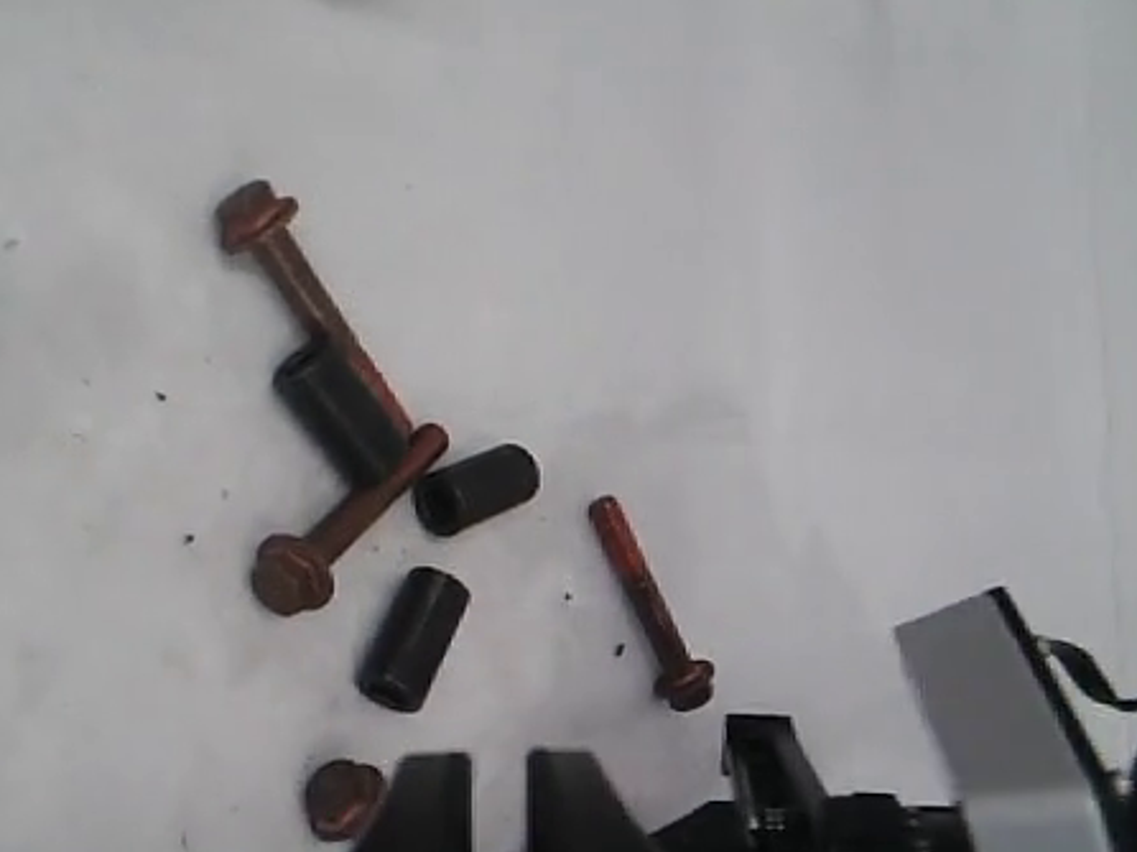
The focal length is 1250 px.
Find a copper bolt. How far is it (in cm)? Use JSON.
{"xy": [345, 792], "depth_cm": 28.9}
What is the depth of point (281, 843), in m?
0.29
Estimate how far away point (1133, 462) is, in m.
0.74
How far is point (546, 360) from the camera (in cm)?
37.8
